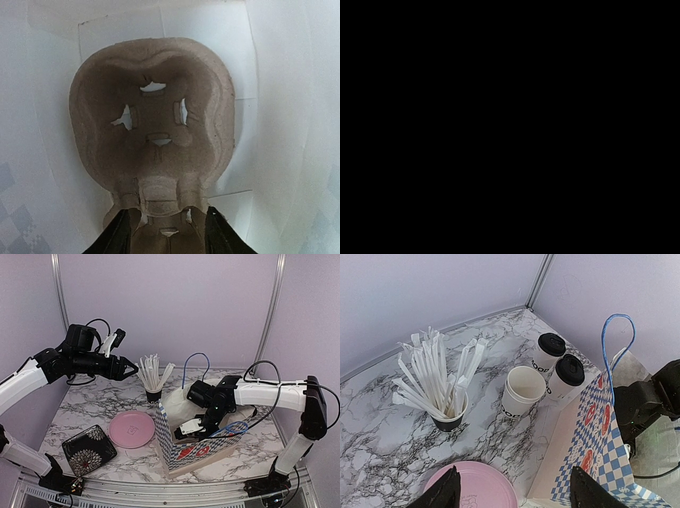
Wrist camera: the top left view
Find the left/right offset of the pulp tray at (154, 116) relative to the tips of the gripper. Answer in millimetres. 10mm left
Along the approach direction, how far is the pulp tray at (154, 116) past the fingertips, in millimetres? 76mm
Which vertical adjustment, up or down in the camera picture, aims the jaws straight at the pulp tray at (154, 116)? up
